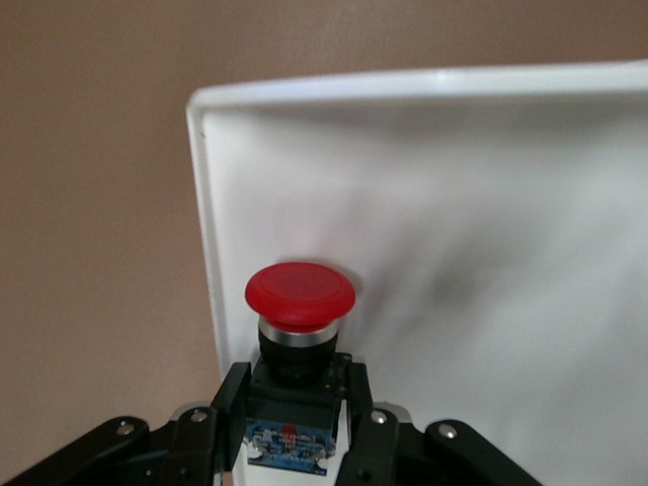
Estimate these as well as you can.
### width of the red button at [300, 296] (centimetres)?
2.4 centimetres

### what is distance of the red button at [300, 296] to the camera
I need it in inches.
5.1 inches

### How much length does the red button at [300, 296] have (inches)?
1.4 inches

